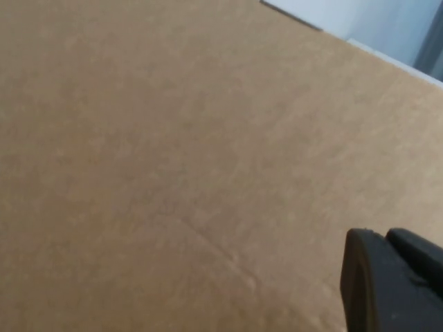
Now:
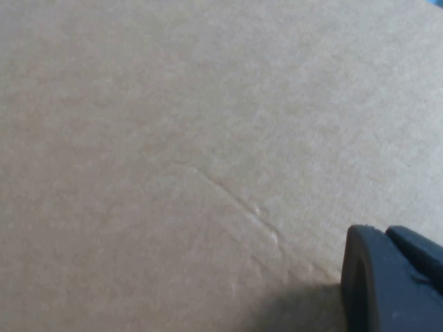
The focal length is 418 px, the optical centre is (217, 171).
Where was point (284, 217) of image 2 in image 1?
[261, 264]
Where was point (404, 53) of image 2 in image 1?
[370, 111]
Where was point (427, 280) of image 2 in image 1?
on the gripper
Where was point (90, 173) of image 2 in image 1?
[82, 226]
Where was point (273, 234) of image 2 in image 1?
[250, 279]
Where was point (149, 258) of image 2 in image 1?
[135, 305]
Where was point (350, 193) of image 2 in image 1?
[322, 240]
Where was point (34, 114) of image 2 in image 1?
[32, 172]
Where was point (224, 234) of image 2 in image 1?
[205, 280]
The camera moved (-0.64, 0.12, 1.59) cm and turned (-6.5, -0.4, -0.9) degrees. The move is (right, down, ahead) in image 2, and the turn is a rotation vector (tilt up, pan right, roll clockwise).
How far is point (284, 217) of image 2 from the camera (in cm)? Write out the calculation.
Same point in image 1: (261, 264)
Lens distortion: small
With the camera's turn undone = (261, 264) rotated by (6.5, 0.4, 0.9) degrees = (262, 216)
Shift in x = 262 - 284 = -22 px
Pixels from centre = 262 - 217 = 45 px
Depth = (focal length * move right - pixels from centre * move ahead) / shift = (418 * (-0.64) - 45 * 1.59) / (-22) = (-267.52 - 71.55) / (-22) = -339.07 / (-22) = 15.4 cm
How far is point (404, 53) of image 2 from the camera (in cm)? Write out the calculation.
Same point in image 1: (370, 111)
Lens distortion: small
With the camera's turn undone = (370, 111) rotated by (6.5, 0.4, 0.9) degrees = (378, 64)
Shift in x = 378 - 404 = -26 px
Pixels from centre = 378 - 217 = 161 px
Depth = (focal length * move right - pixels from centre * move ahead) / shift = (418 * (-0.64) - 161 * 1.59) / (-26) = (-267.52 - 255.99) / (-26) = -523.51 / (-26) = 20.1 cm
